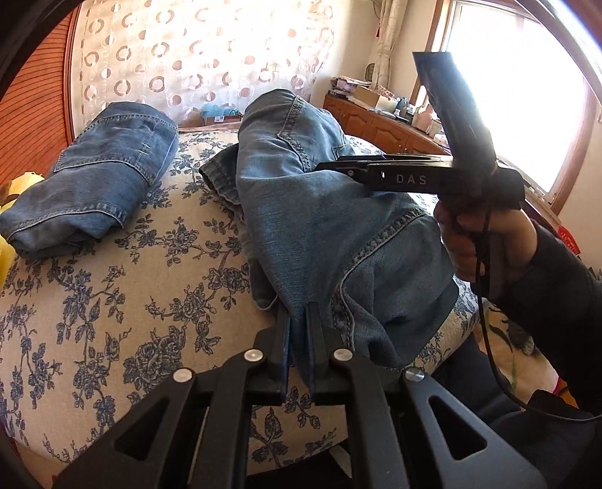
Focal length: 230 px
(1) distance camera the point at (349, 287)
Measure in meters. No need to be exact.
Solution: It's roughly 0.12m from the lens.
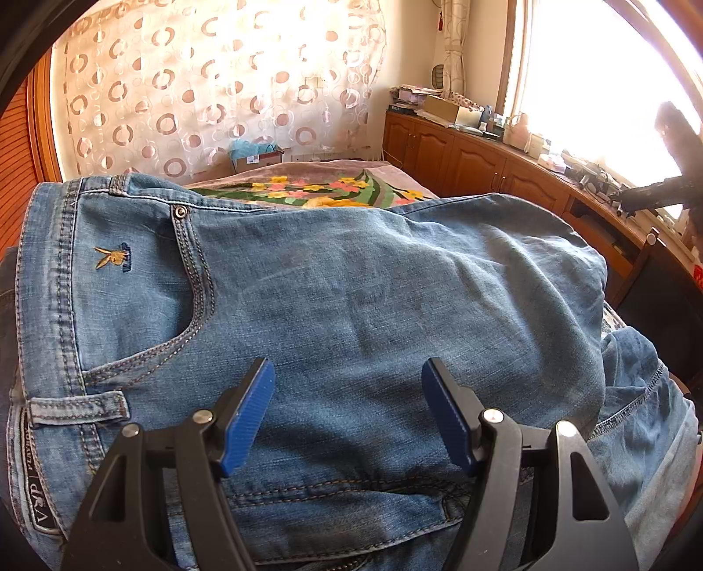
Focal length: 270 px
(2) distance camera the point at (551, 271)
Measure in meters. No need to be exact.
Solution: It's roughly 0.21m from the lens.
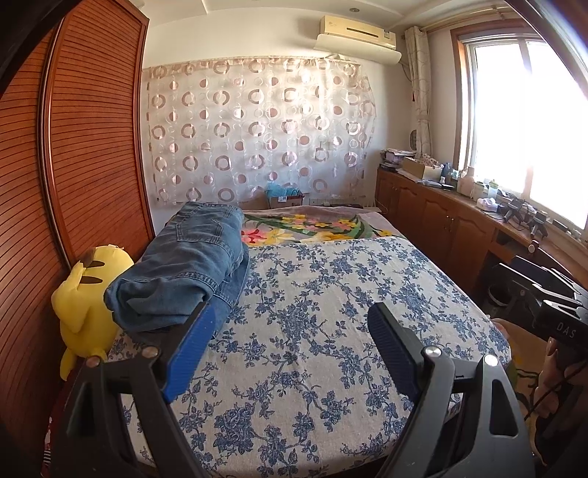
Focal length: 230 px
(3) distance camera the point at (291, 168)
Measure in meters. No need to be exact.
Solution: It's roughly 2.10m from the lens.
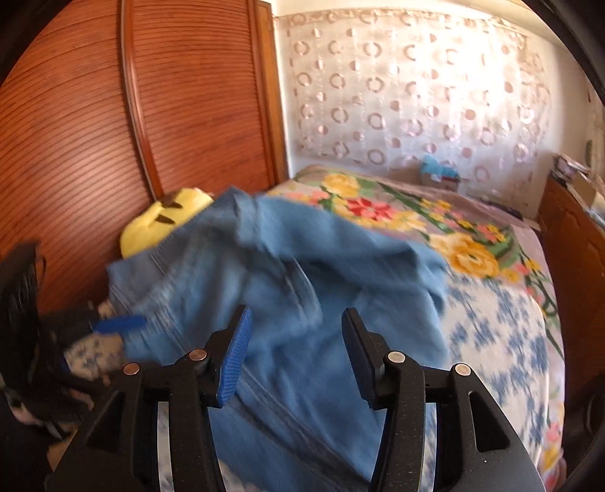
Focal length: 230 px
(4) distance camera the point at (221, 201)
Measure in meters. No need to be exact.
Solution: It's roughly 0.37m from the lens.
